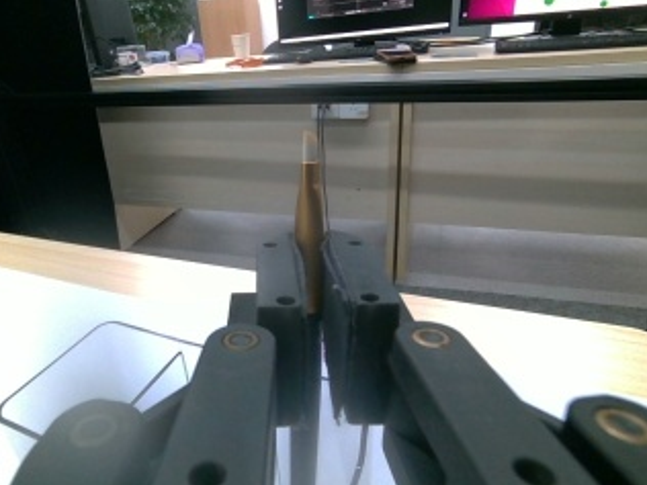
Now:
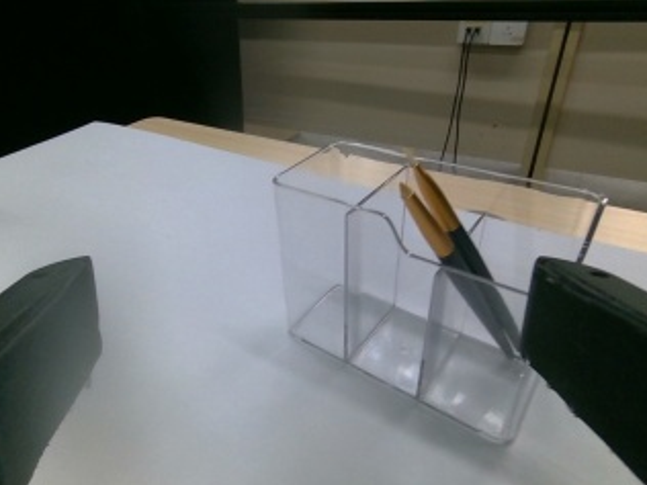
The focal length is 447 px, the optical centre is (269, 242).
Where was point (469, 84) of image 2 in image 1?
[329, 154]
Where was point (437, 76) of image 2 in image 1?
[299, 148]
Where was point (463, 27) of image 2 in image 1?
[315, 106]
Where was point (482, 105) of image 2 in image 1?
[344, 171]
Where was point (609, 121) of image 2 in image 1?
[450, 178]
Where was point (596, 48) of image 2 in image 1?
[427, 117]
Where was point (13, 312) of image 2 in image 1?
on the gripper
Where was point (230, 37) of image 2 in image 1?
[89, 126]
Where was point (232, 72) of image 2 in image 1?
[95, 159]
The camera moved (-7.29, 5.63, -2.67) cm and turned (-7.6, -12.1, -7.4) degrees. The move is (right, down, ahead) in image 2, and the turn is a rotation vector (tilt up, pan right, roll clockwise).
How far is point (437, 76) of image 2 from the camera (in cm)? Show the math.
In image 1: (299, 148)
Lens distortion: small
Without the rotation = (299, 148) rotated by (7.6, 12.1, 7.4) degrees = (417, 90)
Shift in x = 417 - 437 = -20 px
Pixels from centre = 417 - 269 = 148 px
Depth = (focal length * move right - pixels from centre * move ahead) / shift = (447 * (-7.29) - 148 * (-2.67)) / (-20) = (-3258.63 - (-395.16)) / (-20) = -2863.47 / (-20) = 143.2 cm
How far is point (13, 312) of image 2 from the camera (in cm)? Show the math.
In image 1: it moves with the camera, so can't triangulate
Estimated depth: about 6.2 cm
